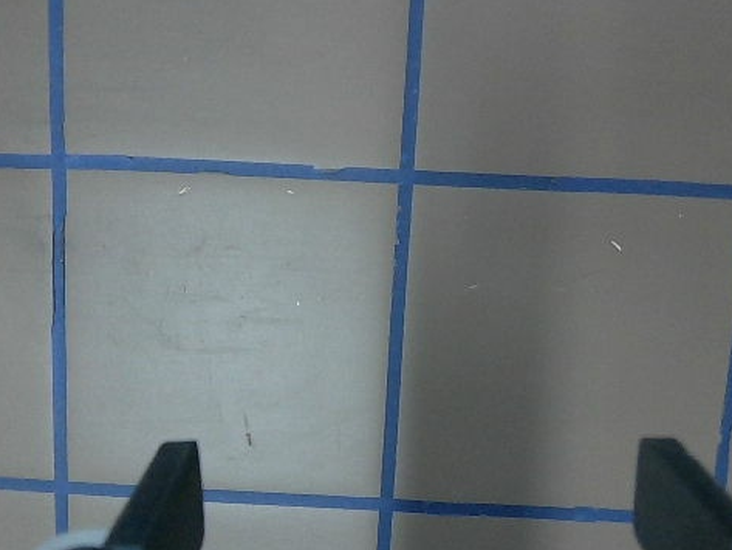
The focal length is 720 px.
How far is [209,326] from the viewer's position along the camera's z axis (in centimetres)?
51.5

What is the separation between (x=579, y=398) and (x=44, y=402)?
1.268 ft

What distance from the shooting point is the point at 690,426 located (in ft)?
1.70

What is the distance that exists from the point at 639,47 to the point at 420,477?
33.5 cm

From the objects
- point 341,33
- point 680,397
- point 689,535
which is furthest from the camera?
point 680,397

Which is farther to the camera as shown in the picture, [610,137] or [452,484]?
[452,484]

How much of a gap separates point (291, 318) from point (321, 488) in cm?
12.9

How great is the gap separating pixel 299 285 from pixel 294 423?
0.10 metres

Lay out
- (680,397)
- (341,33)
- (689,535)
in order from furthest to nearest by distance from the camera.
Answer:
1. (680,397)
2. (341,33)
3. (689,535)

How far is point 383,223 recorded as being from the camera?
0.50m

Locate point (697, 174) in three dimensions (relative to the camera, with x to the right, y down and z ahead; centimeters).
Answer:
(22.6, -6.9, 49.4)

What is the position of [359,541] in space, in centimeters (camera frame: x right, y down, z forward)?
(-0.5, 19.7, 53.5)

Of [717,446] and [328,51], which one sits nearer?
[328,51]

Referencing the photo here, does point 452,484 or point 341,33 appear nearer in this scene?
point 341,33

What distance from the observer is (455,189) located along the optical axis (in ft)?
1.63

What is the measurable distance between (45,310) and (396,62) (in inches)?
11.87

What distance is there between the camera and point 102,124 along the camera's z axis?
496 millimetres

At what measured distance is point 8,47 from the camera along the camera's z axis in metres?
0.49

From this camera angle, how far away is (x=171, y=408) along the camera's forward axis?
1.718ft

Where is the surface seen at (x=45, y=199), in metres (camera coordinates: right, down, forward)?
(-0.223, -0.053, 0.503)

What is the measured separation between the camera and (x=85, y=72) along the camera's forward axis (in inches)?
19.32

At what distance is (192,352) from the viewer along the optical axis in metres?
0.52

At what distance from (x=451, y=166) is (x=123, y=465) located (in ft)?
1.05
